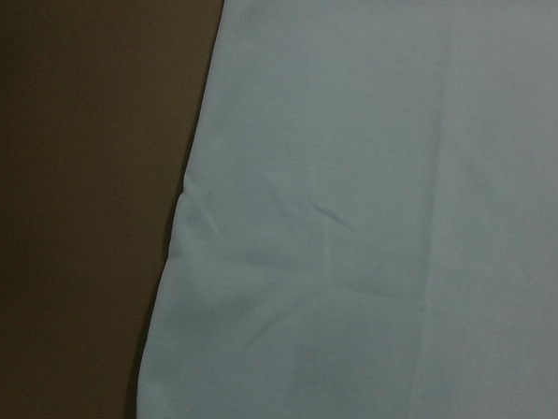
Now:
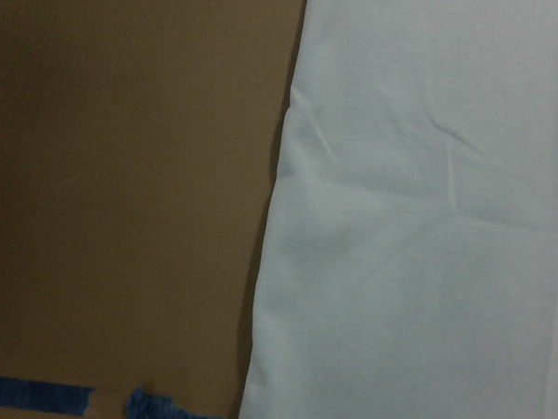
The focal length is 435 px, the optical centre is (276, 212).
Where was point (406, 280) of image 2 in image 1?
[282, 346]
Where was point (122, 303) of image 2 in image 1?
[18, 373]
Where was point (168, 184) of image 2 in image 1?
[66, 264]
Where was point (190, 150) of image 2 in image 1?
[88, 232]
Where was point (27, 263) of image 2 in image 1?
out of view
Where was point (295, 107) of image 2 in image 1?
[187, 193]
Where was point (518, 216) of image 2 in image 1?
[386, 287]
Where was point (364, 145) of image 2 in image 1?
[249, 226]
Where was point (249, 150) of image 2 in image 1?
[143, 232]
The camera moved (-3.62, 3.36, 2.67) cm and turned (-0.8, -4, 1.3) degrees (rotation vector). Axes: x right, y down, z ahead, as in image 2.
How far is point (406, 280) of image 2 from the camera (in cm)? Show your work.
Same point in image 1: (282, 346)
Lens distortion: small
Corrected for the turn = (282, 346) rotated by (0.8, 4, -1.3) degrees = (315, 339)
Parallax in x = 315 - 406 = -91 px
Pixels from centre = 315 - 276 = 39 px
Depth = (focal length * move right - pixels from centre * move ahead) / parallax = (435 * (-3.62) - 39 * 2.67) / (-91) = (-1574.7 - 104.13) / (-91) = -1678.83 / (-91) = 18.4 cm
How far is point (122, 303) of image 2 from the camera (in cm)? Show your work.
Same point in image 1: (18, 373)
Lens distortion: small
Corrected for the turn = (18, 373) rotated by (0.8, 4, -1.3) degrees = (62, 366)
Parallax in y = 366 - 303 = 63 px
Pixels from centre = 366 - 212 = 154 px
Depth = (focal length * move down - pixels from centre * move ahead) / parallax = (435 * 3.36 - 154 * 2.67) / 63 = (1461.6 - 411.18) / 63 = 1050.42 / 63 = 16.7 cm
